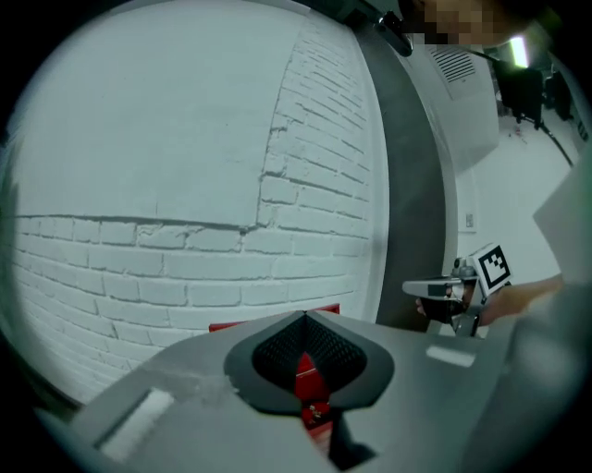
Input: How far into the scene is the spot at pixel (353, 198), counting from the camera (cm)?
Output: I'd estimate 41.0 centimeters.
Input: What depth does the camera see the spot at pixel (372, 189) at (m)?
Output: 0.441 meters.
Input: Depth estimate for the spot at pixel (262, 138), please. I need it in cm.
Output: The camera is 28.2 centimeters from the spot at pixel (262, 138).
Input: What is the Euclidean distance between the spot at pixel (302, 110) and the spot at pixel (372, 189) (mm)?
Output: About 340 millimeters.
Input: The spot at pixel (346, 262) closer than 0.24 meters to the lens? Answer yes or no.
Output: no
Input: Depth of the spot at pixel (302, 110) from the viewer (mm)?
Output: Maybe 322 millimeters.
